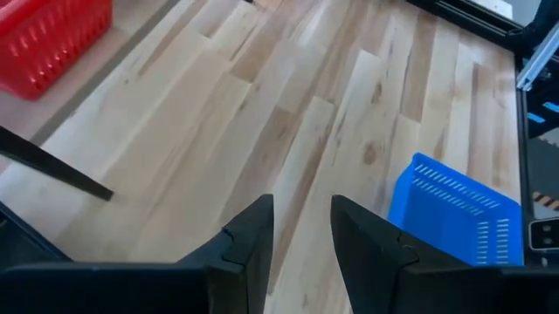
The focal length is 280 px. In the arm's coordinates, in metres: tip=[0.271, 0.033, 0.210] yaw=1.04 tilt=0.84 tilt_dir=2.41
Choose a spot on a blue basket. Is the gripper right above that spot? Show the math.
Blue basket: at (447, 209)
Going straight down, the gripper lands at: (245, 269)
Gap right in the image: about 0.279 m
Gap up in the image: about 0.083 m
Image right, in the arm's axes = (cos(yaw), sin(yaw)) = (cos(1.04), sin(1.04)) = (0.506, 0.862)
Image up, in the arm's axes = (-sin(yaw), cos(yaw)) = (-0.862, 0.506)
Move = gap right * image right + gap up * image up = 0.279 * (0.506, 0.862) + 0.083 * (-0.862, 0.506) = (0.070, 0.282) m
New position = tip + move = (0.271, 0.033) + (0.070, 0.282) = (0.341, 0.315) m
Length of the move = sqrt(0.070^2 + 0.282^2) = 0.291 m
Lined up (within 0.02 m)? 0.291 >= 0.02, so no
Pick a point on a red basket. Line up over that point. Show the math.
Red basket: at (51, 29)
Going straight down, the gripper lands at: (245, 269)
Gap right in the image: about -0.141 m
Gap up in the image: about 0.112 m
Image right, in the arm's axes = (cos(yaw), sin(yaw)) = (cos(1.04), sin(1.04)) = (0.506, 0.862)
Image up, in the arm's axes = (-sin(yaw), cos(yaw)) = (-0.862, 0.506)
Move = gap right * image right + gap up * image up = -0.141 * (0.506, 0.862) + 0.112 * (-0.862, 0.506) = (-0.168, -0.065) m
New position = tip + move = (0.271, 0.033) + (-0.168, -0.065) = (0.103, -0.032) m
Length of the move = sqrt((-0.168)^2 + (-0.065)^2) = 0.180 m
Already lined up (within 0.02 m)? 0.180 >= 0.02, so no
